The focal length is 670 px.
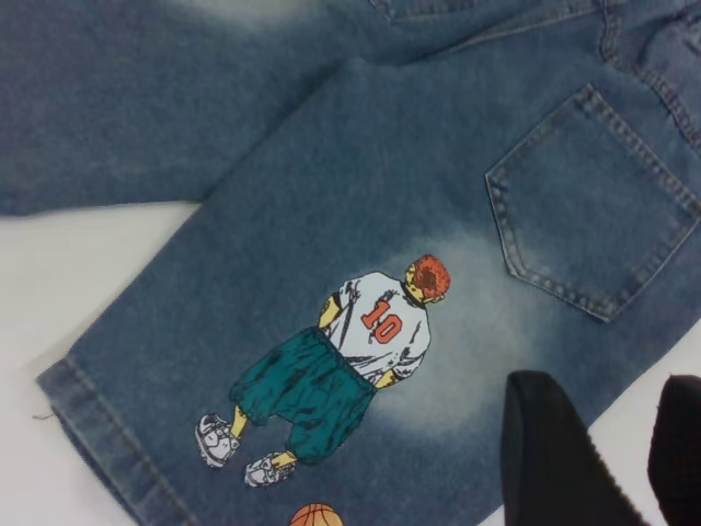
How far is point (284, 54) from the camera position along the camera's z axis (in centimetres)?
40.6

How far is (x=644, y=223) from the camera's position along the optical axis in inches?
17.40

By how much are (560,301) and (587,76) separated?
162 millimetres

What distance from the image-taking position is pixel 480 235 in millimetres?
407

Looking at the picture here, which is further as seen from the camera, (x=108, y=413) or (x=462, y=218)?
(x=462, y=218)

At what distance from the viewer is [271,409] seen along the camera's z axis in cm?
34.9

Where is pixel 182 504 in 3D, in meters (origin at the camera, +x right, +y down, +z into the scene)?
(-0.084, 0.113, 0.327)

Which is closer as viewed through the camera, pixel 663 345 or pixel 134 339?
pixel 134 339

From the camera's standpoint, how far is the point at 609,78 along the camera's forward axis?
1.520ft

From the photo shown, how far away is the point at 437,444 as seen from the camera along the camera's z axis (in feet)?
1.20

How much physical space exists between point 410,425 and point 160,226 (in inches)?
6.78

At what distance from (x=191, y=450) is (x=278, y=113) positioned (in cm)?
19.5

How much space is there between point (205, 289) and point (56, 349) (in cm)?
7.7

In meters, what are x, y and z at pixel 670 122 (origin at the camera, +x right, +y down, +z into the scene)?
(0.216, -0.103, 0.467)

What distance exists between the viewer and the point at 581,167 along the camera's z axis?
44.1 cm

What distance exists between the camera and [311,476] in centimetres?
34.5

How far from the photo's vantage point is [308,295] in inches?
14.40

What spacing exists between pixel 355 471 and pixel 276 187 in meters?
0.16

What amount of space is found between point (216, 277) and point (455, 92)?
0.635 ft

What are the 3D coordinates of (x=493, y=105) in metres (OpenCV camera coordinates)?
(0.088, -0.107, 0.435)

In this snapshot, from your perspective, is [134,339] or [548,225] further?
[548,225]
